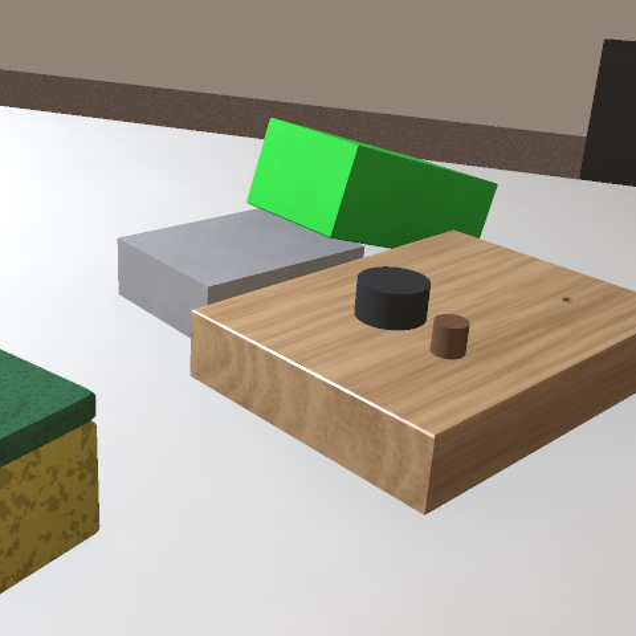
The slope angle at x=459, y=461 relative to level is 90°.
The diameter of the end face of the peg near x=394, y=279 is 20mm.
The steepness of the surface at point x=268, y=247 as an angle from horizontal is 0°.
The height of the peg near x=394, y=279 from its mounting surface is 11mm.
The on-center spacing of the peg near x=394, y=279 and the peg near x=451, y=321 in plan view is 25mm.
